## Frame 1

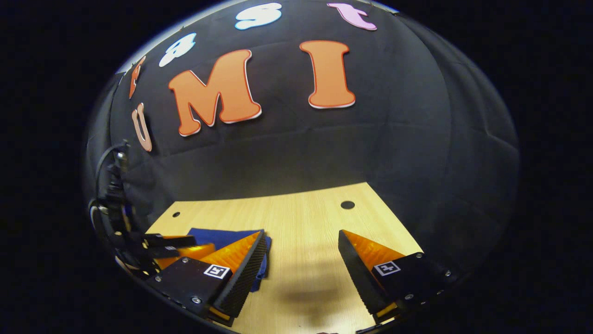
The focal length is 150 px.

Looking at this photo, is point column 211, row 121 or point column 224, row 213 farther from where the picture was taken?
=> point column 224, row 213
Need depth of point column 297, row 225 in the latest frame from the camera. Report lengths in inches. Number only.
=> 18.7
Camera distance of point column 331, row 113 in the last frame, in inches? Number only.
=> 17.4
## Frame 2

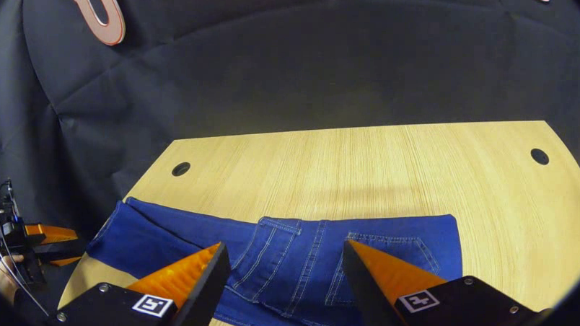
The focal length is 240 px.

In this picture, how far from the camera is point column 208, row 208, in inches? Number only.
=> 17.3
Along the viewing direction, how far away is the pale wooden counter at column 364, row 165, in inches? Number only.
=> 16.6
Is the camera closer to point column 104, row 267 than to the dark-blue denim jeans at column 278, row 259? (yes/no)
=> No
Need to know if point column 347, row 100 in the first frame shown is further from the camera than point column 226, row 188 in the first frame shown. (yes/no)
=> No
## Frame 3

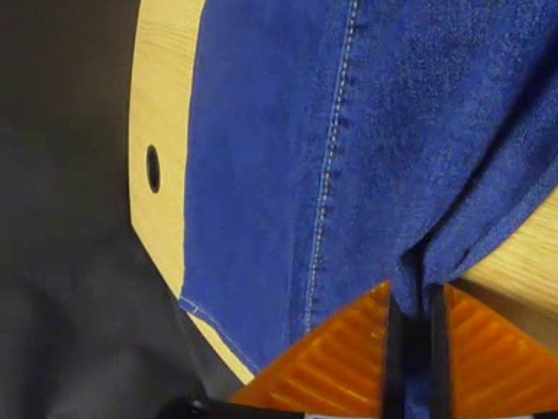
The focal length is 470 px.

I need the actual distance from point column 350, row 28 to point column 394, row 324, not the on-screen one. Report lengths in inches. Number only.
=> 5.3
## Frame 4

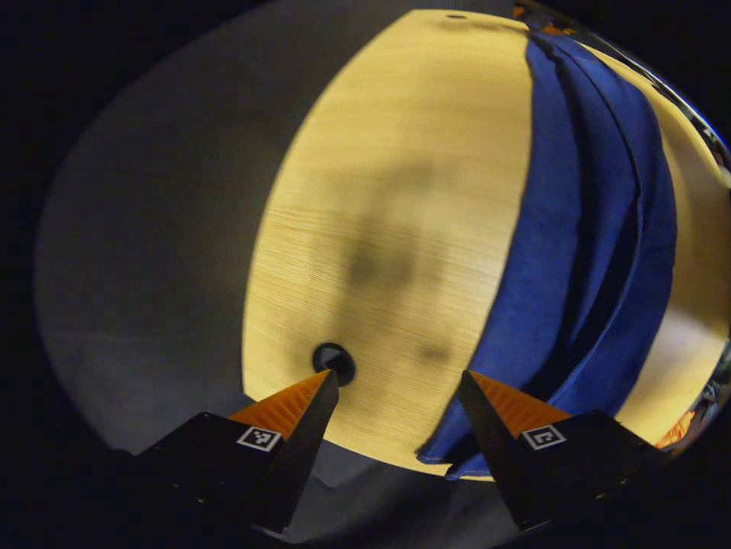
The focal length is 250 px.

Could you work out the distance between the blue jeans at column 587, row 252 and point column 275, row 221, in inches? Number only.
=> 10.4
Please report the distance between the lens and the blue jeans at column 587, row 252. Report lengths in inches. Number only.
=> 4.6
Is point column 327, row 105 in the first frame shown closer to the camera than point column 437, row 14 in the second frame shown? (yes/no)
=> No
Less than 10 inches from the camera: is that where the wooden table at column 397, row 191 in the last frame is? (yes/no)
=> Yes
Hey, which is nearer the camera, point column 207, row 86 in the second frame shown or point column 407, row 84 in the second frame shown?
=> point column 407, row 84 in the second frame shown
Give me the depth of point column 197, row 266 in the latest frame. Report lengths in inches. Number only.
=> 7.6
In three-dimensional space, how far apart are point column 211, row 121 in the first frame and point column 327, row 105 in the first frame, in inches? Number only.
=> 16.1
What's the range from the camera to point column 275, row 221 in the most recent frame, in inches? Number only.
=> 8.6
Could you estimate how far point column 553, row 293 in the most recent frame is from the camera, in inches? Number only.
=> 5.1
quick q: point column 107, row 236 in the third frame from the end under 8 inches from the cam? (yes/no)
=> No
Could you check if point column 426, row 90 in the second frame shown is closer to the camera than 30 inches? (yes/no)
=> Yes
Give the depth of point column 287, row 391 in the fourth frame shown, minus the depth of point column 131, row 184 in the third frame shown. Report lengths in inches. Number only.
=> -22.2
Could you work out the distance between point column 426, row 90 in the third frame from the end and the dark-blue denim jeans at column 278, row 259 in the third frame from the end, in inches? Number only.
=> 16.5
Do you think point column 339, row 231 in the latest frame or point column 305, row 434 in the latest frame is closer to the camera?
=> point column 305, row 434 in the latest frame
